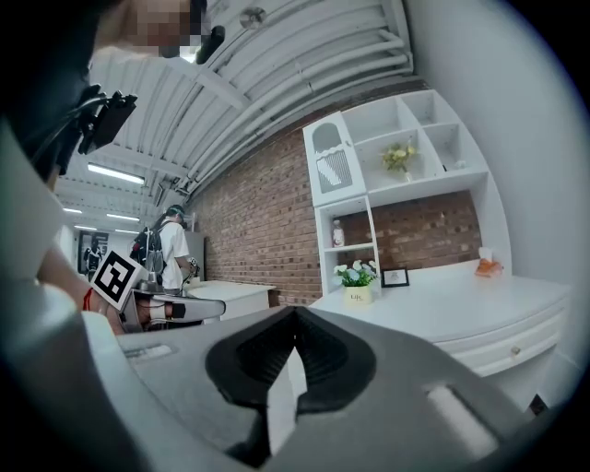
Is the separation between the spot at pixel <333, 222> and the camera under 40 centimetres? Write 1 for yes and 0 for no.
0

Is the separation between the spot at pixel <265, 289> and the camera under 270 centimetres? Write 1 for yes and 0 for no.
1

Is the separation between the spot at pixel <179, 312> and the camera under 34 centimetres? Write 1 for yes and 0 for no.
1

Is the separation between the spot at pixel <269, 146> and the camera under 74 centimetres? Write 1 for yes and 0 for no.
0

